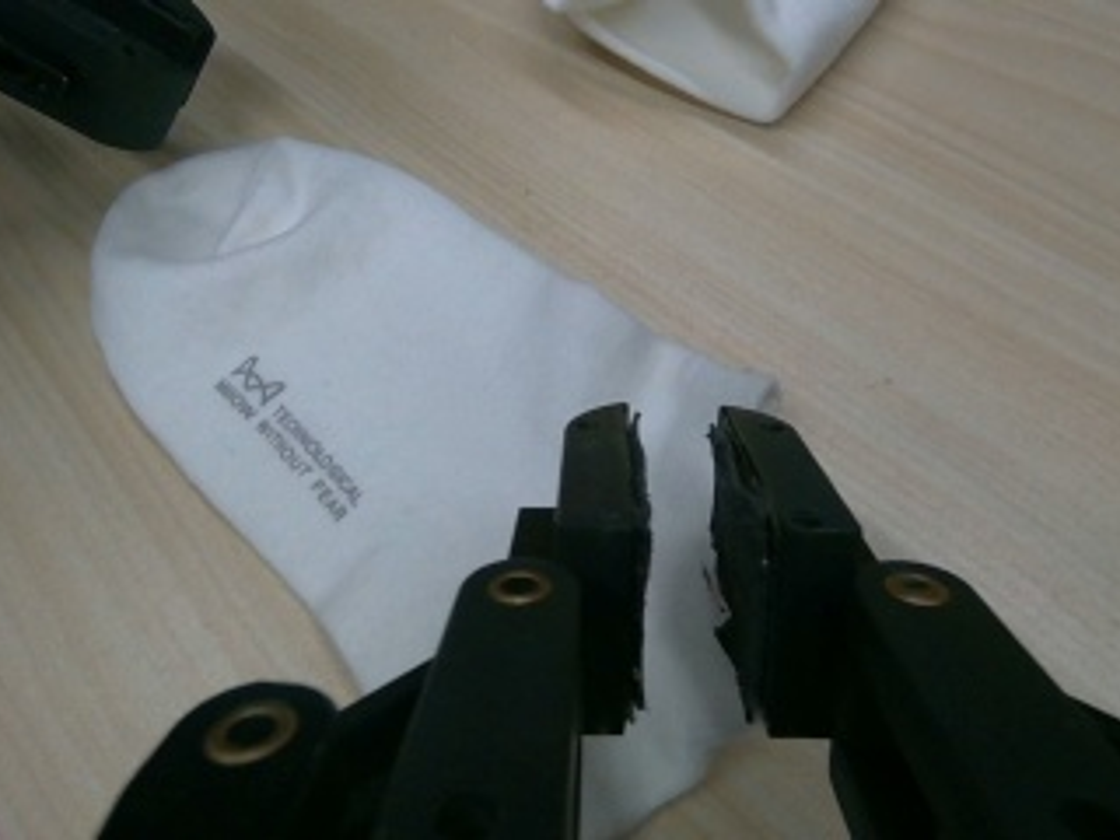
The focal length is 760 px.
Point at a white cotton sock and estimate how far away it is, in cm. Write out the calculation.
Pixel: (358, 358)
Edges: (322, 625), (555, 275)
Size in the image = √((555 - 322)² + (625 - 275)²) = 420 px
Actual size ≈ 8.4 cm
Depth = focal length × actual size / size in the image = 760 × 8.4 / 420 = 15.2 cm
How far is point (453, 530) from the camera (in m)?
0.140
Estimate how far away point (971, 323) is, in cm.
15.2
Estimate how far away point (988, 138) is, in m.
0.172
